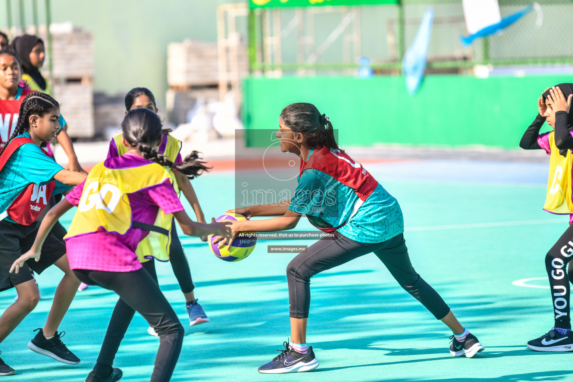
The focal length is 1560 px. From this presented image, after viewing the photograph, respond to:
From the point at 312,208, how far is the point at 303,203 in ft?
0.35

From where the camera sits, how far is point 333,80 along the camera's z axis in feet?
134

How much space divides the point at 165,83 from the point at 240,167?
18.9 m

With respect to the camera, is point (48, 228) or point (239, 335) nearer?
point (48, 228)

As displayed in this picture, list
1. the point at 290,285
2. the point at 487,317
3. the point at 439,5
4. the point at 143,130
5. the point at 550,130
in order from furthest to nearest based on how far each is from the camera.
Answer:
the point at 439,5
the point at 550,130
the point at 487,317
the point at 290,285
the point at 143,130

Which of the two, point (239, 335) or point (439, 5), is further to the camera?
point (439, 5)

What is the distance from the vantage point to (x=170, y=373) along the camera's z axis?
8437 mm

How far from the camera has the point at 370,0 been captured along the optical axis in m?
39.1

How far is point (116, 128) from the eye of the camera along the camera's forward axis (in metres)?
45.5

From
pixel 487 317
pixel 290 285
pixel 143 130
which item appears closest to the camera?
pixel 143 130

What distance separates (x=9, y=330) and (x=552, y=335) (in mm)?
3822

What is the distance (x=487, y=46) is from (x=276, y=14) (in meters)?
15.0

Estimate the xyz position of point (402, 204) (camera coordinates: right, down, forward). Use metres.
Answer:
(1.88, 0.22, 25.22)

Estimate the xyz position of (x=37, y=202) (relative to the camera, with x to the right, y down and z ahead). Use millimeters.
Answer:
(-1707, 75, 10664)

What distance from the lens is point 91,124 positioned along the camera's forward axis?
4456 cm

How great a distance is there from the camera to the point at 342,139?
40.9m

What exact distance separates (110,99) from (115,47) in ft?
15.0

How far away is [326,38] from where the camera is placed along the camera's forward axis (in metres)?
53.5

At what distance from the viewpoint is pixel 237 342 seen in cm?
1184

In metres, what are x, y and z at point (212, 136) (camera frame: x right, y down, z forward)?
(-2.28, -1.66, 47.78)

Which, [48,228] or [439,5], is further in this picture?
[439,5]

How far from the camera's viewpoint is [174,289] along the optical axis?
1514cm

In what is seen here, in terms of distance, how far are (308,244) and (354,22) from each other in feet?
114
